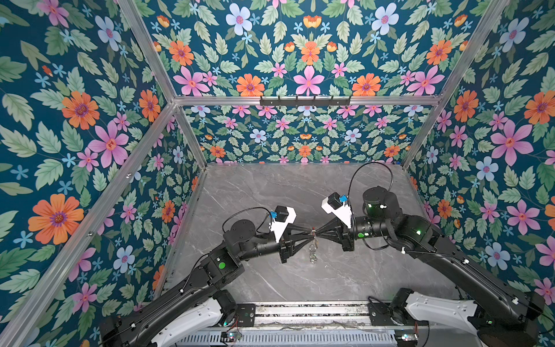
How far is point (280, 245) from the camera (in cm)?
52.4
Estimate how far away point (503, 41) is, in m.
0.690
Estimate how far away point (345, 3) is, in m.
0.693
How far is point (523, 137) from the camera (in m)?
0.631
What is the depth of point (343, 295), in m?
0.803
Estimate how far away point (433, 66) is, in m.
0.854
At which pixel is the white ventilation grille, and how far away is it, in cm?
(247, 339), 71.6 cm
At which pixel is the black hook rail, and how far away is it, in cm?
(279, 103), 93.5 cm
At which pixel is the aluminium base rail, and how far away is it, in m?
(286, 315), 0.769 m
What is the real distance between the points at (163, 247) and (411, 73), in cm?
128.3
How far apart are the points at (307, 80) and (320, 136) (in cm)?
31.1
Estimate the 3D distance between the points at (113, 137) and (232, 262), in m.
0.559
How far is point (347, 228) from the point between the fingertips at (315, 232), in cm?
10.8
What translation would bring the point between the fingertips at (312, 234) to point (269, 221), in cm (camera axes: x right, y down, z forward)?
-11.0, -4.9, -7.3
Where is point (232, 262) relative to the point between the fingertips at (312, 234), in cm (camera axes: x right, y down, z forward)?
-20.1, 5.1, -8.0
